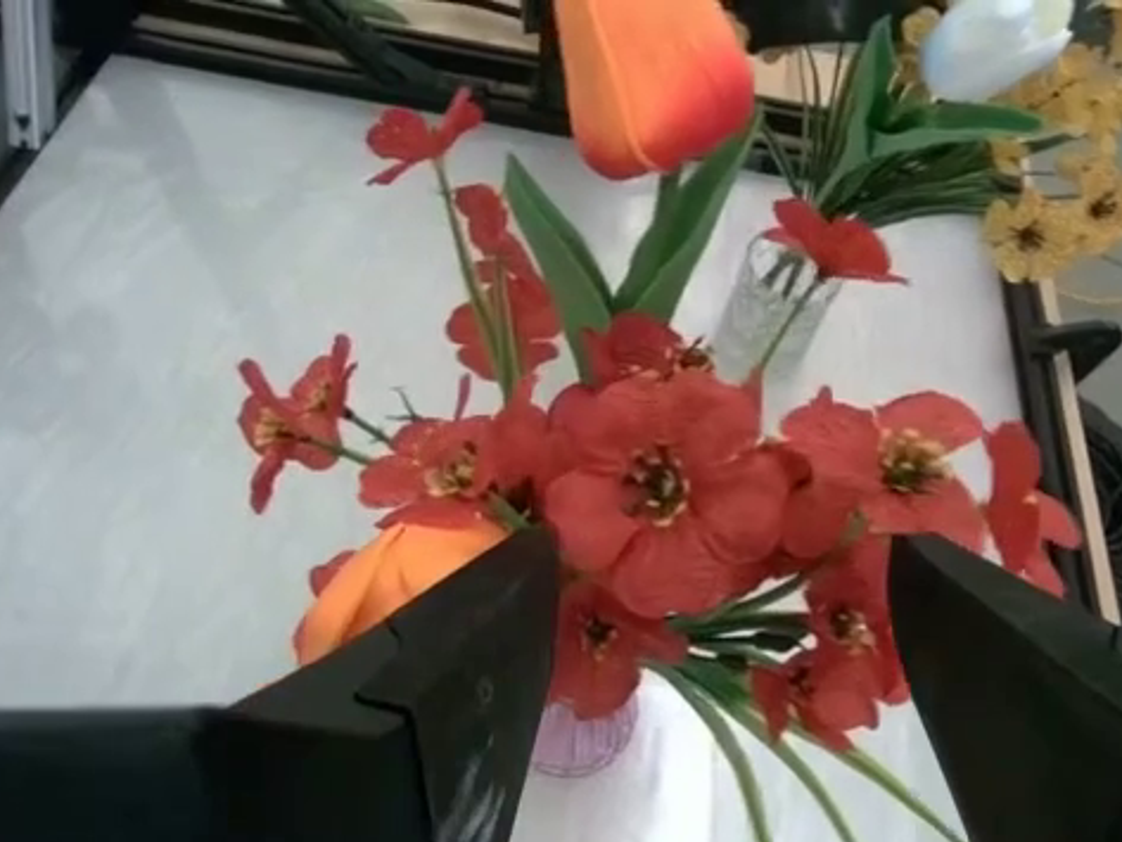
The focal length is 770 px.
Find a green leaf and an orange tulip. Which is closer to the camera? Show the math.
Green leaf: pixel (575, 276), depth: about 17.5 cm
Orange tulip: pixel (653, 58), depth: about 13.7 cm
Comparison: 13.7 < 17.5
Closer: orange tulip
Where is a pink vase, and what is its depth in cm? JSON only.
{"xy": [579, 745], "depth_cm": 38.3}
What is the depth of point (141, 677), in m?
0.385
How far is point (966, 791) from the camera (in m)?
0.084
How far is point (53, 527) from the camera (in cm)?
41.5
